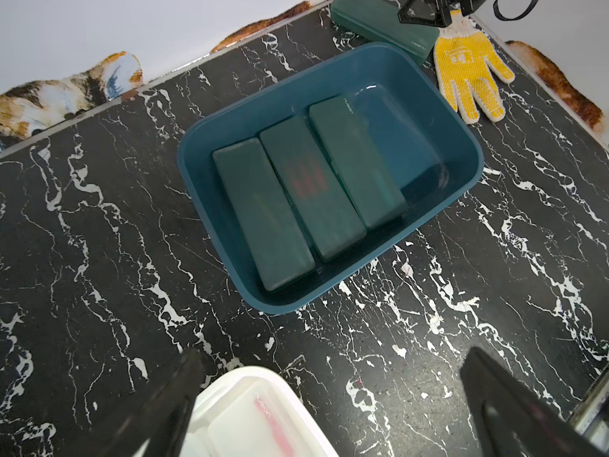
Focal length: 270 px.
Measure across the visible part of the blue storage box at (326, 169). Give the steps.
Real size ≈ 34.7 cm
Endpoints: (210, 236), (446, 102)
Apparent size = √((446 - 210)² + (236 - 102)²) = 271 px
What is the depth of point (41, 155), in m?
0.378
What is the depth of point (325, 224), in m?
0.349
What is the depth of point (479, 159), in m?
0.355
